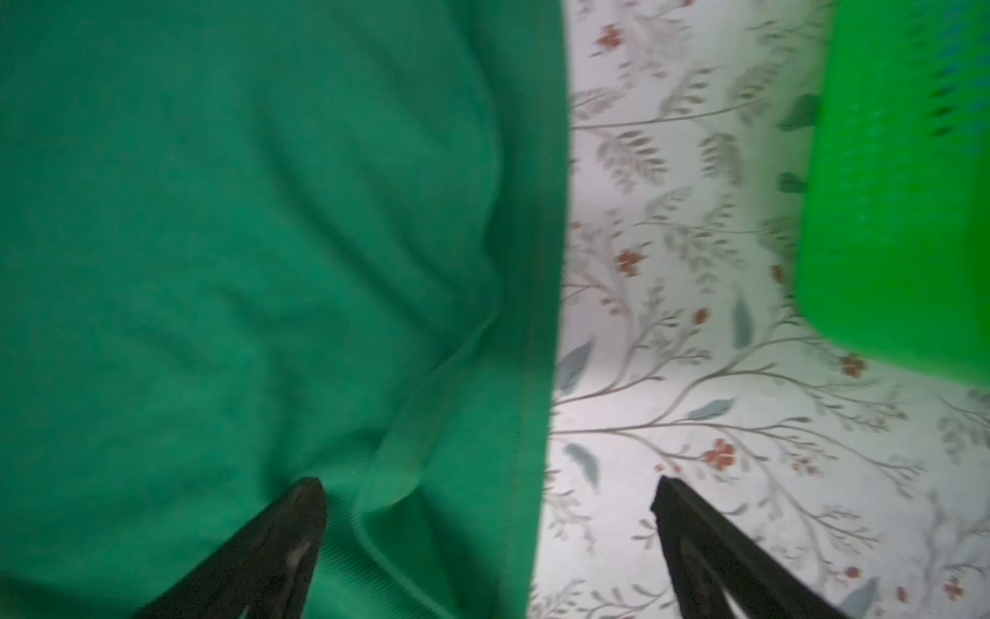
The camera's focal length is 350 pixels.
Along the line the hand is pointing, how far ahead of the fingertips does the green cloth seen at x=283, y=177 lie? Roughly is fine. -> 109 millimeters.
Which way is the green cloth from the fingertips, left or right, and how far? Roughly is fine. -> 96 millimeters to the left.
In camera terms, does the TCP go up or down to point at the green cloth? -> Up.
